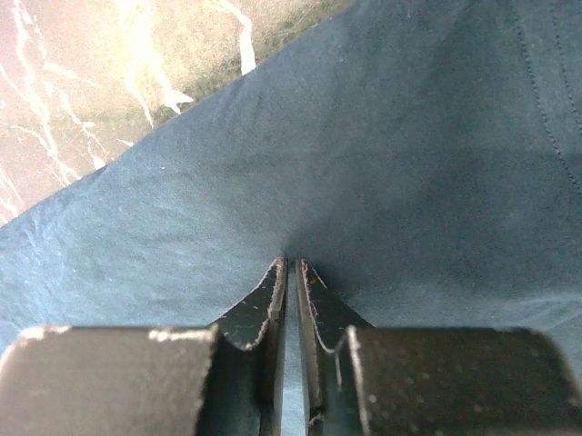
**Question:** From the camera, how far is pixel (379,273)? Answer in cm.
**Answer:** Roughly 13.1 cm from the viewpoint.

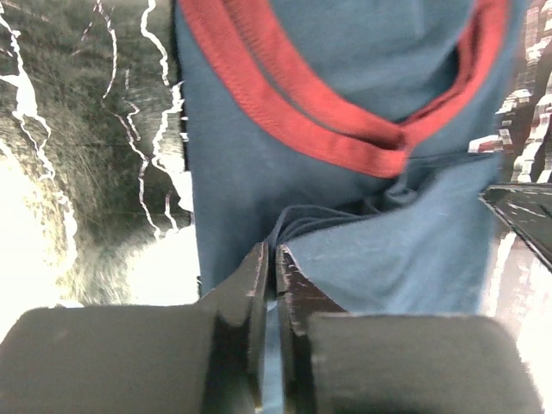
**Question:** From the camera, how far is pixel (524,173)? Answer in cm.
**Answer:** Roughly 31.4 cm from the viewpoint.

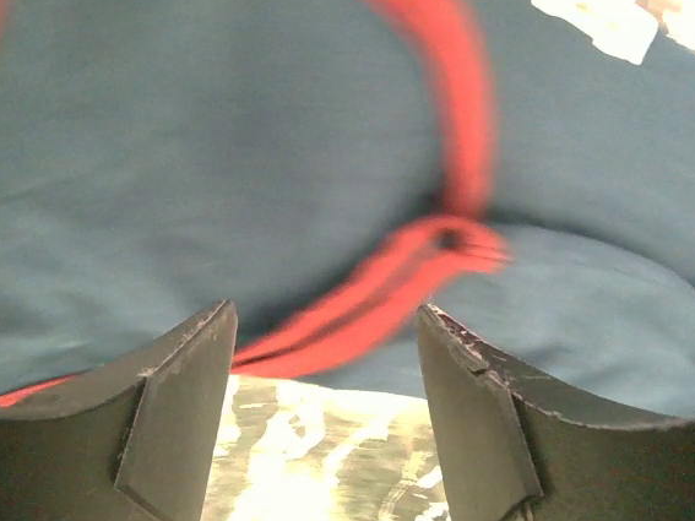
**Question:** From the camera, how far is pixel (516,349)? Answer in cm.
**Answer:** Roughly 29.6 cm from the viewpoint.

